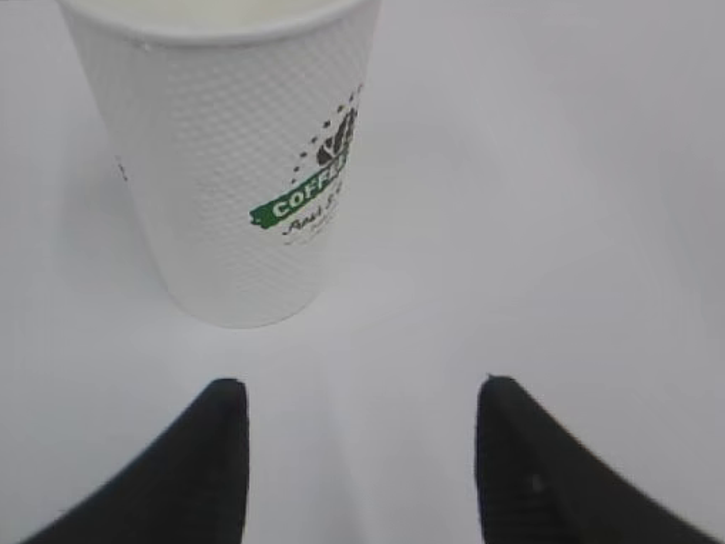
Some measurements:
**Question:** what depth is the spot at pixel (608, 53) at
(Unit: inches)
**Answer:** 14.9in.

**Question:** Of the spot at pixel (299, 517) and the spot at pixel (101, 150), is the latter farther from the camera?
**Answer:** Yes.

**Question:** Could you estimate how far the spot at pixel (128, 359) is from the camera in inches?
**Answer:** 8.7in.

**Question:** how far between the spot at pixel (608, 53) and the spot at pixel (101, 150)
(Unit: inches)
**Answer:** 10.5in.

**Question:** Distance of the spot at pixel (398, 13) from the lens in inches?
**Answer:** 15.4in.

